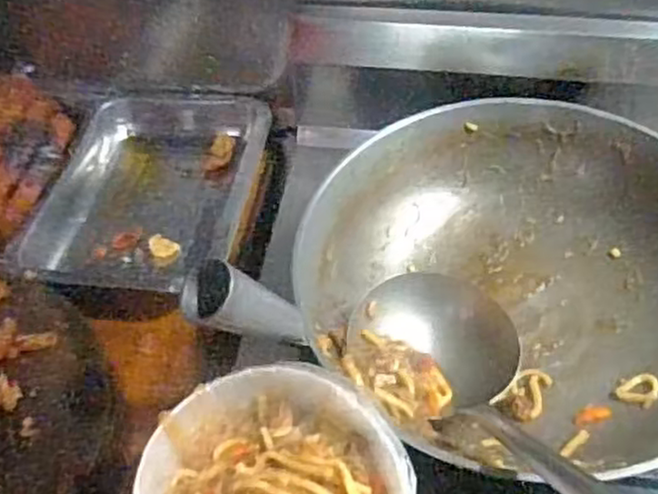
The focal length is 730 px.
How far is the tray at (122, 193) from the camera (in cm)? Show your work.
Edges: (8, 260), (266, 104)
True size ≈ 29.4 cm
Size in the image = √((266 − 8)² + (260 − 104)²) = 301 px
Distance = focal length × true size ÷ size in the image = 730 × 29.4 ÷ 301 = 71.3 cm
